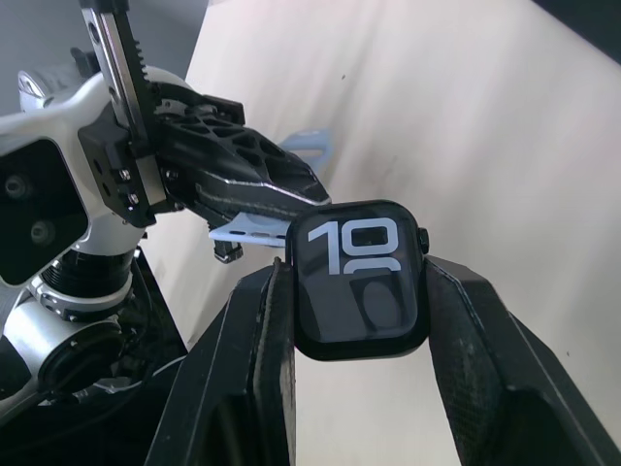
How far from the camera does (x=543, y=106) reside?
0.151 metres

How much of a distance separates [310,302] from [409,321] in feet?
0.078

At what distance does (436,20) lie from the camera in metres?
0.207

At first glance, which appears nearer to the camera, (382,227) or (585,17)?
(382,227)

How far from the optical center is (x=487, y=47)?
17.8 centimetres

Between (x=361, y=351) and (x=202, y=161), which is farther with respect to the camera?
(x=202, y=161)

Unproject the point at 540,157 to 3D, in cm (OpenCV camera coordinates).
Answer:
(8.8, -2.8, 14.7)

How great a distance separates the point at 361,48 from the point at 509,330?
0.237m

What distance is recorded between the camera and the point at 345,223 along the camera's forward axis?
99 millimetres

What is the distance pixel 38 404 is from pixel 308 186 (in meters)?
0.303

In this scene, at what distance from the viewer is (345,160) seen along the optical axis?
0.787 ft

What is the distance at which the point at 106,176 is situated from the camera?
0.136m

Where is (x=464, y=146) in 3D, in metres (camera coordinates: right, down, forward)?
(0.069, -0.039, 0.175)

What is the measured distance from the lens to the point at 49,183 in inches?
5.15

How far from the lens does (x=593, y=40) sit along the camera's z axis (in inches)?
5.58

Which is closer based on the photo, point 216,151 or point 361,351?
point 361,351

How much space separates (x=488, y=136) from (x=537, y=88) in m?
0.025

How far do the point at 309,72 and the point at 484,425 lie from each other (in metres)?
0.291

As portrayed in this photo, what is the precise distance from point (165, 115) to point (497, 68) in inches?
5.68

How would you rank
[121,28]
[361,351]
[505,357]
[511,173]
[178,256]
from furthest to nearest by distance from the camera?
[178,256]
[511,173]
[121,28]
[361,351]
[505,357]

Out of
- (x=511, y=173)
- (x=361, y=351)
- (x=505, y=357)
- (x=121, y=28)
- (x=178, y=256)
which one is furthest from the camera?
(x=178, y=256)

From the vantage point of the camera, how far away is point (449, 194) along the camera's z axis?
6.88 inches

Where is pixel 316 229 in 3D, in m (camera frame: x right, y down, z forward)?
(0.001, 0.000, 0.099)
